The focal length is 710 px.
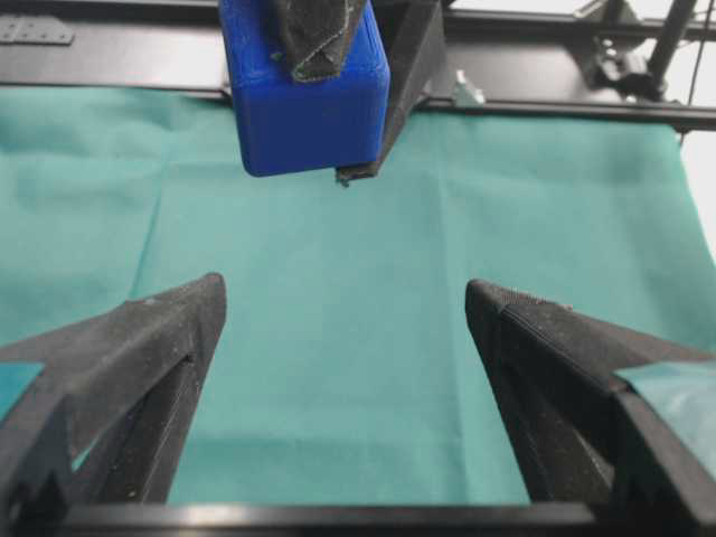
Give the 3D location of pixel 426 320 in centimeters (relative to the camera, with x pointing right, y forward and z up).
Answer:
(6.0, 52.8, -4.2)

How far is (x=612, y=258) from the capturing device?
0.579m

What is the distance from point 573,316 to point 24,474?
0.300 feet

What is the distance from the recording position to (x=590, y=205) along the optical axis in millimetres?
618

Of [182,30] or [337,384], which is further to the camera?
[182,30]

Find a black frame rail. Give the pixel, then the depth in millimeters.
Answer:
[537, 106], 685 millimeters

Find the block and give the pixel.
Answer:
(308, 101)

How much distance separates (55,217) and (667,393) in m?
0.556

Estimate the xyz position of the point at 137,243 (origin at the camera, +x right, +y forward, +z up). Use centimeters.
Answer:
(-16.4, 56.0, 1.6)

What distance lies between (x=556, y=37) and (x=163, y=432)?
0.768 metres

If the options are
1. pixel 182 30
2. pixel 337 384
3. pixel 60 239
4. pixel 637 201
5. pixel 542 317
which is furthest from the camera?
pixel 182 30

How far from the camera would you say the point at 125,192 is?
0.595m

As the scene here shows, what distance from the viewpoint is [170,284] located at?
0.536m

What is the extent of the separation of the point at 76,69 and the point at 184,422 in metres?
0.657

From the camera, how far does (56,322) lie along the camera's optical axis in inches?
19.97

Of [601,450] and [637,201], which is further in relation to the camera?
[637,201]

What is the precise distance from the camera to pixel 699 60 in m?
0.747

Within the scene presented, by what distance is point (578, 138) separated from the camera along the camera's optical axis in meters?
0.673

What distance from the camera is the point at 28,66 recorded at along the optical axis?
708 millimetres
